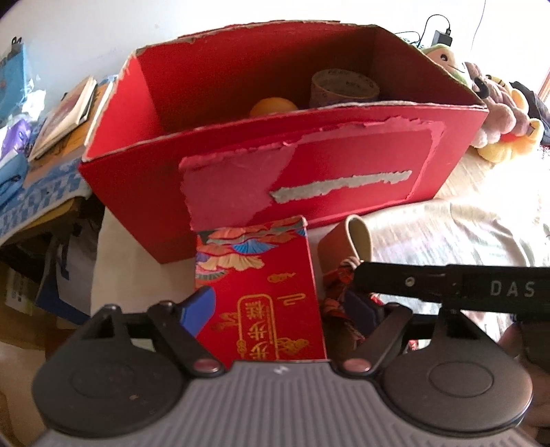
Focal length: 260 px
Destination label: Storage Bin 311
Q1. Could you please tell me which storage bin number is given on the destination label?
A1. The label gives storage bin number 311.

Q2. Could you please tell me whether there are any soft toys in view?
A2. Yes, there are.

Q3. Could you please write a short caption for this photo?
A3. A black gripper reaches toward red boxes on a light surface, with soft toys in the background.

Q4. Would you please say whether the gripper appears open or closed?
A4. It appears open.

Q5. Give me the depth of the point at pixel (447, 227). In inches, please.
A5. 9.3 inches

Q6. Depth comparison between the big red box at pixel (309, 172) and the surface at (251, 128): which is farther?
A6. the big red box at pixel (309, 172)

